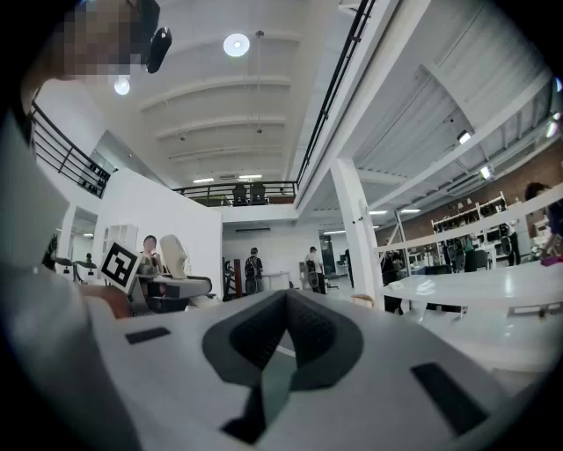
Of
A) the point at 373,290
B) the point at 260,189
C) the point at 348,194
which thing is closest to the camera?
the point at 373,290

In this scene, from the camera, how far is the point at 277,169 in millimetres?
7048

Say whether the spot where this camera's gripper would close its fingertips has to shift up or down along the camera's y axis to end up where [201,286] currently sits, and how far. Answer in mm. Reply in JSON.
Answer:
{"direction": "down", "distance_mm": 60}

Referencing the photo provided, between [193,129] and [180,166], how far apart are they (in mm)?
2645

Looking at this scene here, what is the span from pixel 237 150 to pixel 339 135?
540.5 cm

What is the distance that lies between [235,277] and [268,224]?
2279 millimetres

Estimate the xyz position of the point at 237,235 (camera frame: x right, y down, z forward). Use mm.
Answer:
(-1711, 441, 4598)

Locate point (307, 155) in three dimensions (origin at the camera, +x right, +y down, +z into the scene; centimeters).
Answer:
(53.6, -166.1, 301.4)

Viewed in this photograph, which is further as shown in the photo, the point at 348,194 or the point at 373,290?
the point at 348,194

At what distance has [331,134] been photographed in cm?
152.0

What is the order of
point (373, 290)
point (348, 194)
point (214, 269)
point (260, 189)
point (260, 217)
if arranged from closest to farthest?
point (373, 290) → point (348, 194) → point (214, 269) → point (260, 217) → point (260, 189)

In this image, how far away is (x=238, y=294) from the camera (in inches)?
122.26

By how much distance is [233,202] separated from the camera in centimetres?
431.3

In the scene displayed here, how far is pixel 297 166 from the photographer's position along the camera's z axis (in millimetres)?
5435

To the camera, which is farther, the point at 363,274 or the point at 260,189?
the point at 260,189

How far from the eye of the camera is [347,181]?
1491mm

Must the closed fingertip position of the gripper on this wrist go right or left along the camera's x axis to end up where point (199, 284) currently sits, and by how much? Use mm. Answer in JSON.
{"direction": "left", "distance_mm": 146}

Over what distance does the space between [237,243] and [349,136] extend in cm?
443.5

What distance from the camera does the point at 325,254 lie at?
18.482 ft

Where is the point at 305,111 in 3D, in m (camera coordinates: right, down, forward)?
(0.546, -3.036, 2.946)

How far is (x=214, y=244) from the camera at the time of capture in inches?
80.52

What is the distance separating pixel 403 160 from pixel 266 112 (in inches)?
183.18

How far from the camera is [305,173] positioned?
8.694 feet

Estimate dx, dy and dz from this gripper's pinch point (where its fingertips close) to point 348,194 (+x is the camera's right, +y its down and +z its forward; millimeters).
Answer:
(741, -391, 1329)

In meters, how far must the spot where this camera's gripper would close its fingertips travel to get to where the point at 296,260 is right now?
4.810

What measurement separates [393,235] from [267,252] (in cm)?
392.4

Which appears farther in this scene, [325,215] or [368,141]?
[325,215]
